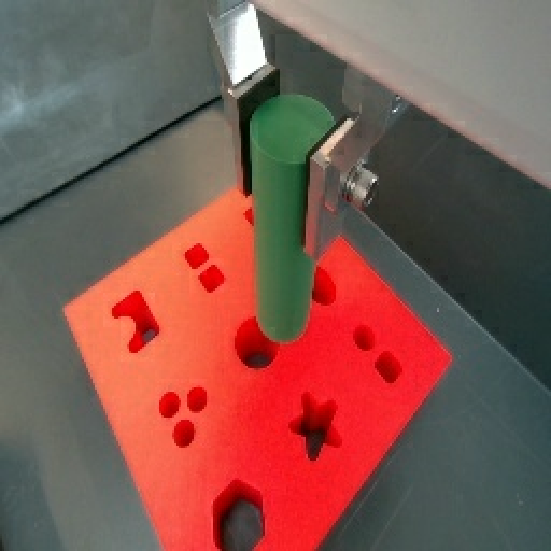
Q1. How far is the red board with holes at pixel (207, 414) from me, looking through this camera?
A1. The camera is 24.1 cm from the red board with holes at pixel (207, 414).

